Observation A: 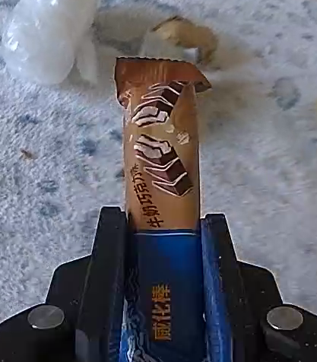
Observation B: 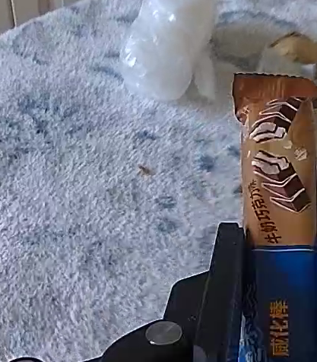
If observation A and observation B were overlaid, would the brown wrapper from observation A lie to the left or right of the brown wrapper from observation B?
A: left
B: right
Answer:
A
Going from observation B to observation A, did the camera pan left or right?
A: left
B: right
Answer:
B
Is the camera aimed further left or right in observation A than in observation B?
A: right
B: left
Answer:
A
